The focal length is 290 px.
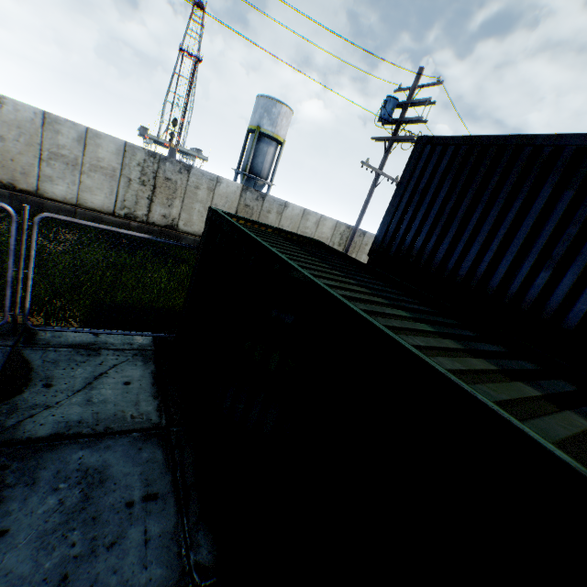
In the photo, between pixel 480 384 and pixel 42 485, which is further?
pixel 42 485

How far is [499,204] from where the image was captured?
5285mm

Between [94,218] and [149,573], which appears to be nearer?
[149,573]

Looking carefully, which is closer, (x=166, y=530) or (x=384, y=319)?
(x=384, y=319)

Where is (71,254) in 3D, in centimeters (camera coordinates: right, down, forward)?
(-646, -114, 855)

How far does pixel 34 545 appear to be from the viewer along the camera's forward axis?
2.64m

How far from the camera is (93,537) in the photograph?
2832 millimetres

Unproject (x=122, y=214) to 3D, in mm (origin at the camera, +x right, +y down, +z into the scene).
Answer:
(-7117, -3301, 12211)

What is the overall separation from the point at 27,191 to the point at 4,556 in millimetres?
12284

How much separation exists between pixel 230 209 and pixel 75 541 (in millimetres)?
13139

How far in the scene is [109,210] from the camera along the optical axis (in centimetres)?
1195

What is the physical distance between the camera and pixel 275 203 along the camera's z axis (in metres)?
15.1

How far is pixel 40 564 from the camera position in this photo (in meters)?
2.54

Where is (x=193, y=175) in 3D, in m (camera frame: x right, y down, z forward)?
(-4.36, -5.16, 12.86)

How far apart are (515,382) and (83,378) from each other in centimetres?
552

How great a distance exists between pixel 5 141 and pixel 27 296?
8970 mm

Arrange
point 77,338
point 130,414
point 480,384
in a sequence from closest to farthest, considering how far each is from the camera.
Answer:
1. point 480,384
2. point 130,414
3. point 77,338

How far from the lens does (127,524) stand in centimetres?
303

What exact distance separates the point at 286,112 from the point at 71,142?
81.0 ft

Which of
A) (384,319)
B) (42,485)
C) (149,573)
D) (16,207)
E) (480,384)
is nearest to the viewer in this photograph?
(480,384)

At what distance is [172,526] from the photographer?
10.3ft

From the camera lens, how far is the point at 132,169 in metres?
11.8

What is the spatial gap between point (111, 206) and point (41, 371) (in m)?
9.55
